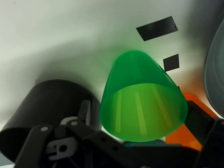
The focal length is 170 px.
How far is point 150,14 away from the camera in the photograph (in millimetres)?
175

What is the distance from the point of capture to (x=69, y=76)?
8.71 inches

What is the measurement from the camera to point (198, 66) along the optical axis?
0.706 feet

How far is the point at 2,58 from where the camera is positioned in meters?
0.20

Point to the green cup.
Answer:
(136, 69)

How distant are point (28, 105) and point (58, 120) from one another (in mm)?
42

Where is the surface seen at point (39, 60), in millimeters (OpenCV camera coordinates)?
(-90, -29, 206)

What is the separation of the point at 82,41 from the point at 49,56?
46 mm

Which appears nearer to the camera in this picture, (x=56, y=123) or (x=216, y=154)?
(x=216, y=154)

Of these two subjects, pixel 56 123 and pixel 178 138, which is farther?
pixel 178 138

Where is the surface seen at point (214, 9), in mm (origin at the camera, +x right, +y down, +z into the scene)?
(99, -72, 173)

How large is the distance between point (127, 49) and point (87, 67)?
0.05 m

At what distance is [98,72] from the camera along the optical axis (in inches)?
8.56

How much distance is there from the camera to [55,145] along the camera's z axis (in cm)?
10.2

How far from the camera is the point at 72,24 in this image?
0.587 feet

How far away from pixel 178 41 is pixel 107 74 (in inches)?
3.57

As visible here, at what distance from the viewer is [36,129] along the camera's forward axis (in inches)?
4.02
